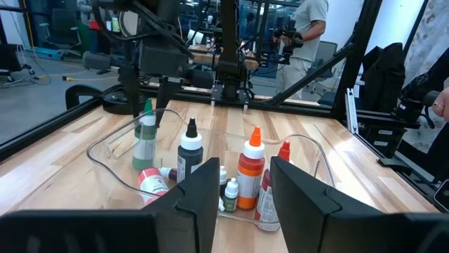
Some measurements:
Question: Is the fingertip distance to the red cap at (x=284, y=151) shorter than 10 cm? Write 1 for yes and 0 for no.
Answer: 0

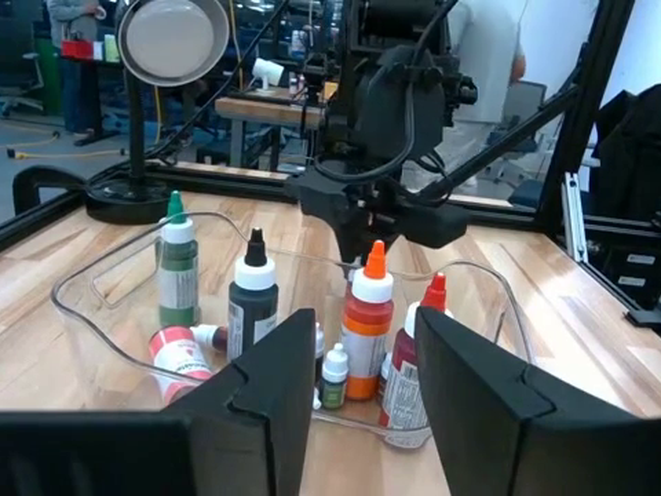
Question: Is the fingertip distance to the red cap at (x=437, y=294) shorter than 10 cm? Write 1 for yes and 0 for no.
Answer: 0

